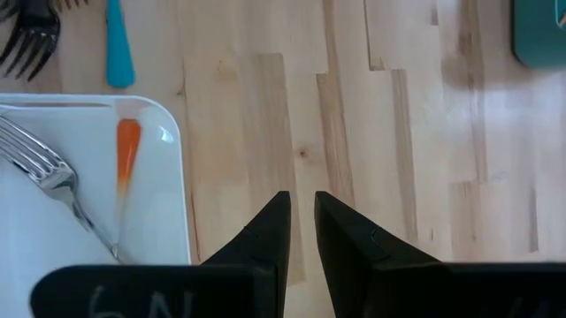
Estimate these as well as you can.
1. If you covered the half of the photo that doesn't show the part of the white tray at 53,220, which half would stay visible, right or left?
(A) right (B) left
B
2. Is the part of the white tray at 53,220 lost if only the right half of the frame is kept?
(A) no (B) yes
B
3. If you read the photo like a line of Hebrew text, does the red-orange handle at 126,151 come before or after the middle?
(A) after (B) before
A
